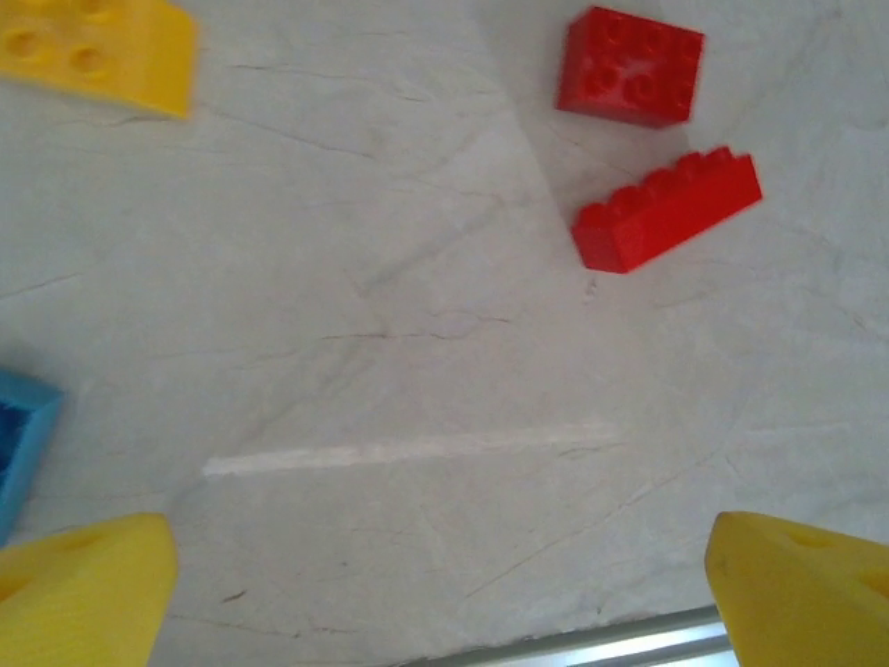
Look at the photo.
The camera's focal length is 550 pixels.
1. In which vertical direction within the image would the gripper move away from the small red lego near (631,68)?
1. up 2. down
2
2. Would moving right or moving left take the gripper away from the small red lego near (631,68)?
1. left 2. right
1
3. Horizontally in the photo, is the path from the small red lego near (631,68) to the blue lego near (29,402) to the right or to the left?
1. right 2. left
2
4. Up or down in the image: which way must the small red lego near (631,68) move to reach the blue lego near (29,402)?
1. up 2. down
2
